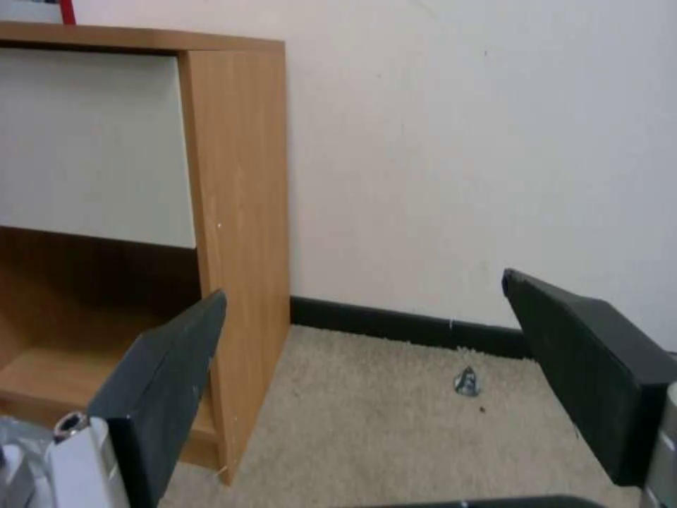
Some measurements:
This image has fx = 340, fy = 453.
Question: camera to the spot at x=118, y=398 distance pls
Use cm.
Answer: 7.7 cm.

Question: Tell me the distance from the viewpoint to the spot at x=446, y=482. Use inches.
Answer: 21.0 in.

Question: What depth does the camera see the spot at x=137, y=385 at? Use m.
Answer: 0.080 m.

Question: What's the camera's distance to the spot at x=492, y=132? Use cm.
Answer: 62.3 cm.

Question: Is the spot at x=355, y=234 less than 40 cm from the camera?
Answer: No.

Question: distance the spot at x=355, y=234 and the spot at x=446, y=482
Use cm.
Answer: 37.9 cm.

